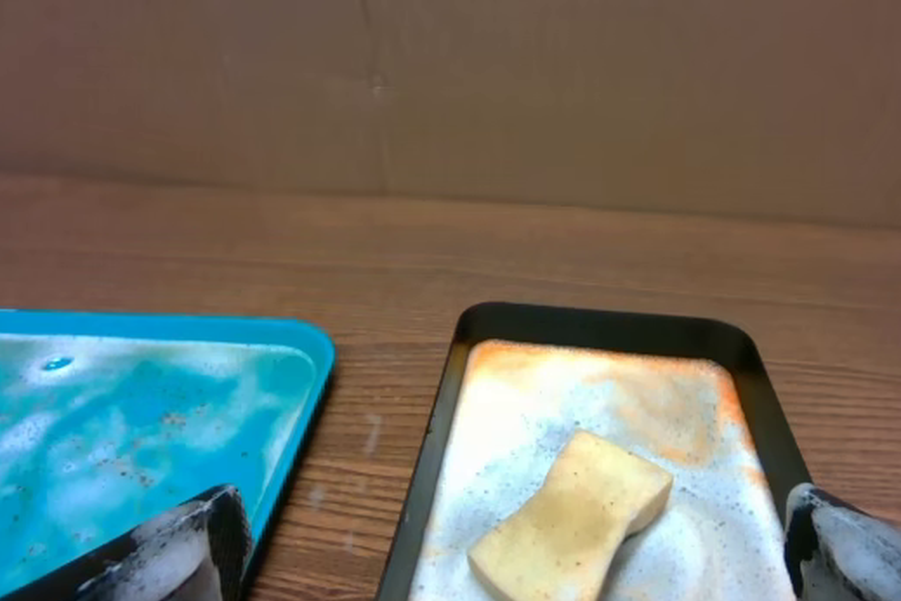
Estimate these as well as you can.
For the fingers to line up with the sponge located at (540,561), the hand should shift 0.011 m to the right.
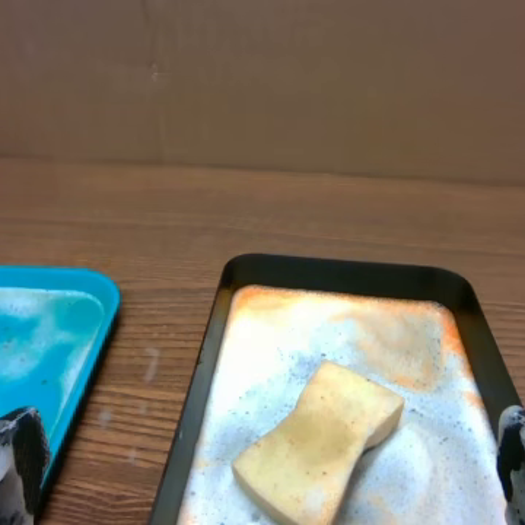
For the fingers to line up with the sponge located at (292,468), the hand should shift 0.011 m to the right.
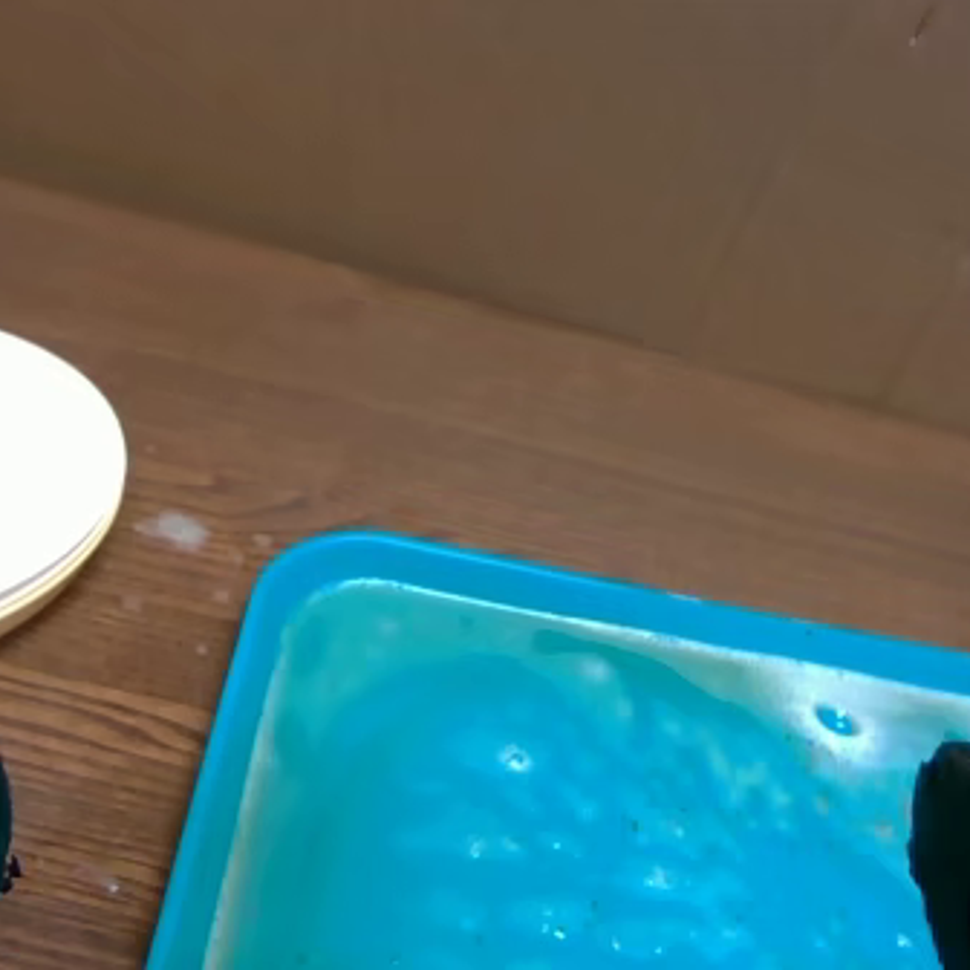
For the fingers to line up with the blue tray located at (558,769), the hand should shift 0.031 m to the right.
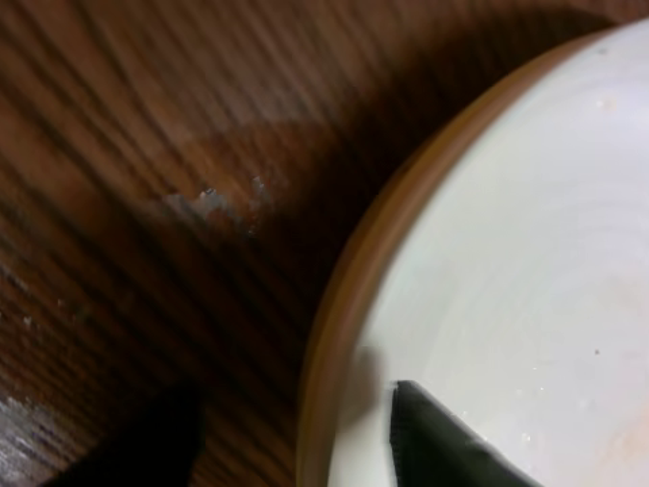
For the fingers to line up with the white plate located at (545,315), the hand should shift 0.076 m to the right.
